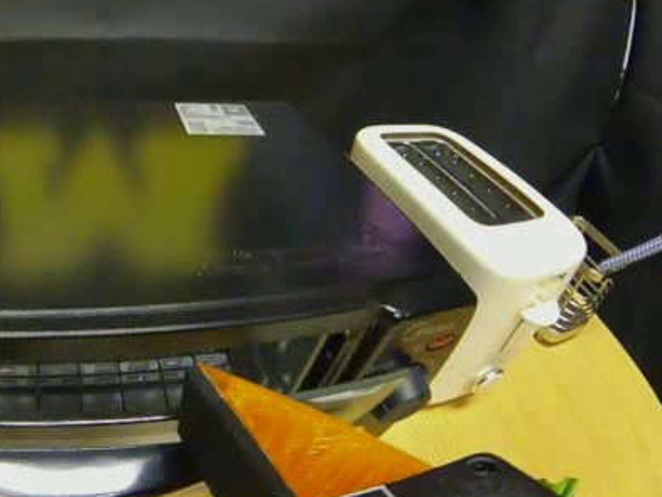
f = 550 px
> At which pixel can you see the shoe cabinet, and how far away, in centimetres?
no shoe cabinet in this image
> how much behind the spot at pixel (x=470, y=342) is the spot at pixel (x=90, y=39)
about 13.0 centimeters
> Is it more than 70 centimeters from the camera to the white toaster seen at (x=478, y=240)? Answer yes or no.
no
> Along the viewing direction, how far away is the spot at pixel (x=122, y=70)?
about 50.1 centimeters
